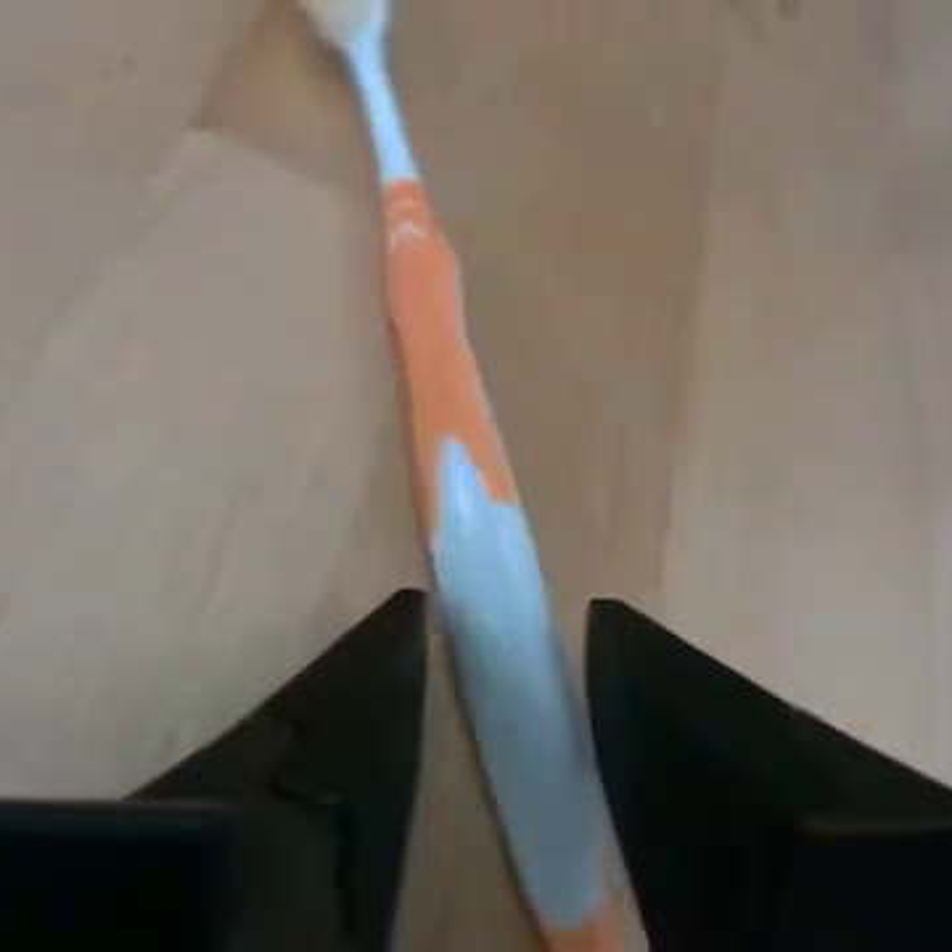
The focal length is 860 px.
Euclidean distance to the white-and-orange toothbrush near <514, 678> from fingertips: 2.2 centimeters
